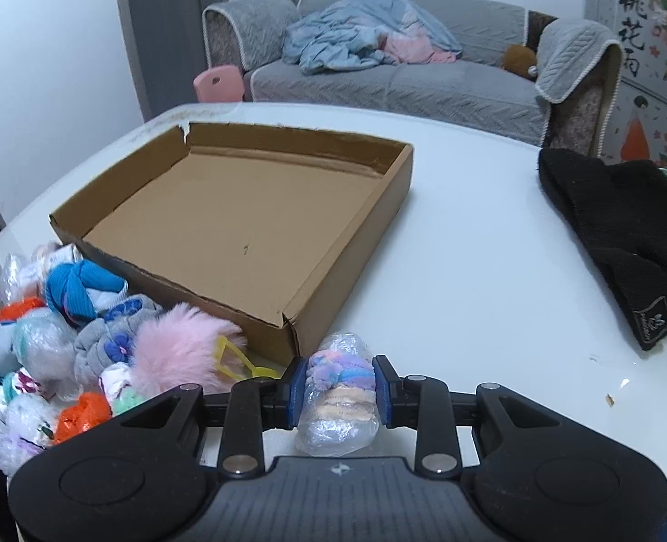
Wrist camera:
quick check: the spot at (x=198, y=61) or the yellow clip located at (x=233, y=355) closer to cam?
yellow clip located at (x=233, y=355)
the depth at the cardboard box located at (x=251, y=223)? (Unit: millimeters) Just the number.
294
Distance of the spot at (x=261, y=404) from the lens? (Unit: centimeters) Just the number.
9.0
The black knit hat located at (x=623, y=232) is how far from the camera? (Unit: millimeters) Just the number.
207
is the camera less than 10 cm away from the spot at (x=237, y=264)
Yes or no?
No
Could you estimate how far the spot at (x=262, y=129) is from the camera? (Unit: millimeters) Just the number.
368
